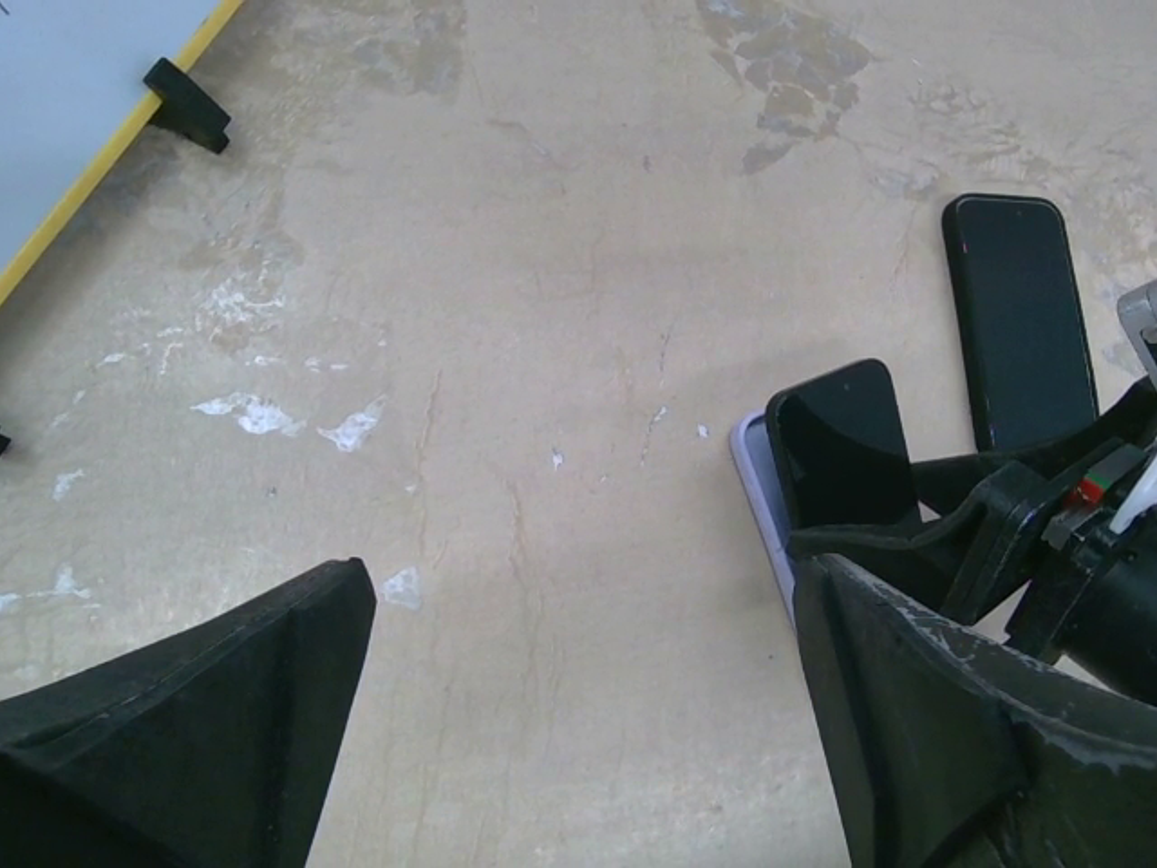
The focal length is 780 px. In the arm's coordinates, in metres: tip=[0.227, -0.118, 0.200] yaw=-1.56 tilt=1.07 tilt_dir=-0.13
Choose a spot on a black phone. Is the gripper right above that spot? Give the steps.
Black phone: at (1033, 396)
Going straight down, the gripper lands at: (493, 595)
Offset right in the image ~ 0.276 m
Offset up in the image ~ 0.105 m
Image right, in the arm's axes = (cos(yaw), sin(yaw)) = (cos(-1.56), sin(-1.56)) = (0.011, -1.000)
Image up, in the arm's axes = (-sin(yaw), cos(yaw)) = (1.000, 0.011)
Move = offset right * image right + offset up * image up = 0.276 * (0.011, -1.000) + 0.105 * (1.000, 0.011) = (0.108, -0.275) m
New position = tip + move = (0.227, -0.118) + (0.108, -0.275) = (0.335, -0.393) m
Distance to move = sqrt(0.108**2 + (-0.275)**2) = 0.295 m
Lined up (within 0.02 m)? 0.295 >= 0.02, so no
